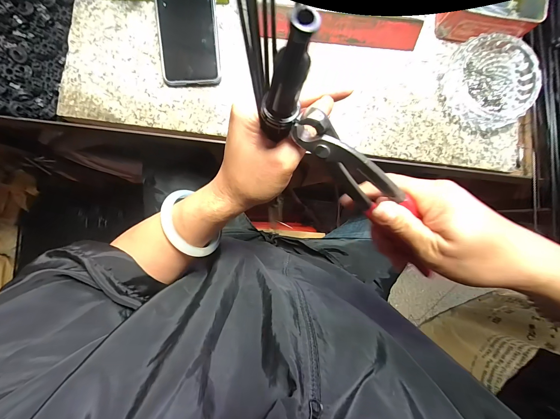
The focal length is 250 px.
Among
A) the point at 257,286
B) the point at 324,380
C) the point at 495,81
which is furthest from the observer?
the point at 495,81

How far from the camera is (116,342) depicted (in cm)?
17.6

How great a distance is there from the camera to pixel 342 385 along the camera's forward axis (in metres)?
0.20

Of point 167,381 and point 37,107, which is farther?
point 37,107

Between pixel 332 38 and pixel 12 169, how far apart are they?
1.17 meters

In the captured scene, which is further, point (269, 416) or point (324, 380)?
point (324, 380)

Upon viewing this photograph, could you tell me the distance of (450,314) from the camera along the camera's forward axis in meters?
1.09

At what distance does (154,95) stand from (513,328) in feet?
4.03

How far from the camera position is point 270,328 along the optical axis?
22.0 cm

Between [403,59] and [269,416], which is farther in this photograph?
[403,59]

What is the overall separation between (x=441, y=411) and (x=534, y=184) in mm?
357

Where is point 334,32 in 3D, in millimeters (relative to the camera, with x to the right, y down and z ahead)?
(75, -243, 348)

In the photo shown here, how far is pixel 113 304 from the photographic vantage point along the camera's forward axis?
0.760ft

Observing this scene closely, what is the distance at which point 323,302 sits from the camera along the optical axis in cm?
30.2

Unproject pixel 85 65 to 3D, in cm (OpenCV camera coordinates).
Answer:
(-25.7, -19.1, 33.5)

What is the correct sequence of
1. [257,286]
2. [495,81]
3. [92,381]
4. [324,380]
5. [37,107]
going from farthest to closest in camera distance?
[495,81]
[37,107]
[257,286]
[324,380]
[92,381]

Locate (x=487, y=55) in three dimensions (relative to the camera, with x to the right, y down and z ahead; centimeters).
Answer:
(29.4, -21.8, 35.9)

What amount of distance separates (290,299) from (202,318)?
91 millimetres

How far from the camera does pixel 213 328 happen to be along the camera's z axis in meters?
0.21

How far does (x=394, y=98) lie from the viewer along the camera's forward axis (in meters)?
0.36

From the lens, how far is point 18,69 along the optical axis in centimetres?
32.8

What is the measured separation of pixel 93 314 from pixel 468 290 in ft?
4.87

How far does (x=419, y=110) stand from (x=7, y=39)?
55.9 centimetres
